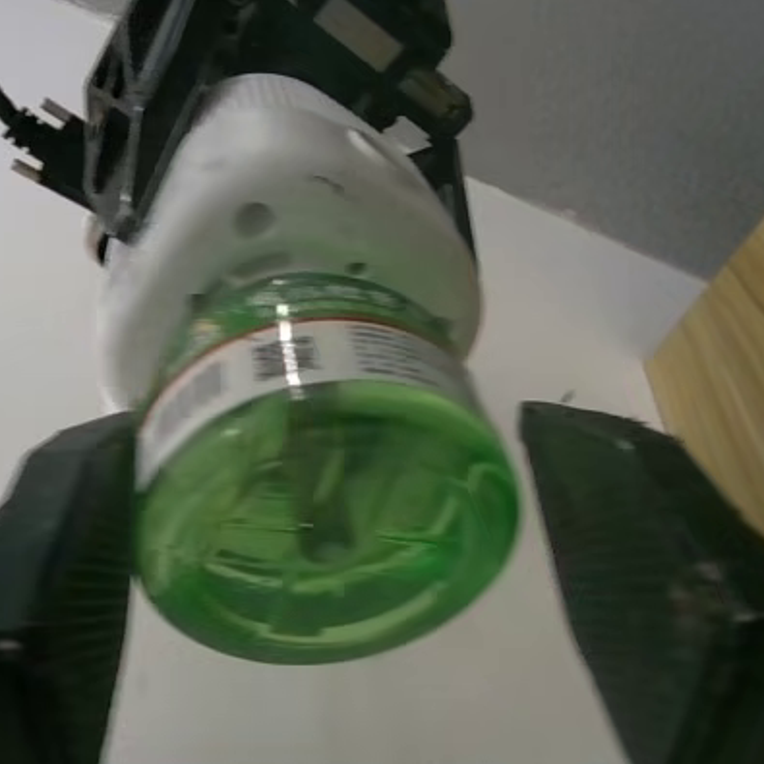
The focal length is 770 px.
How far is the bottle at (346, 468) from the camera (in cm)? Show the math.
True span ≈ 4.4 cm
Edge pixels: (138, 468), (509, 468)
Apparent span = 509 - 138 = 371 px
Depth = focal length * true span / apparent span = 770 * 4.4 / 371 = 9.1 cm
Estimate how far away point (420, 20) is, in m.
0.156
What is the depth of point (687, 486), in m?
0.076
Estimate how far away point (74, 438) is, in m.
0.090
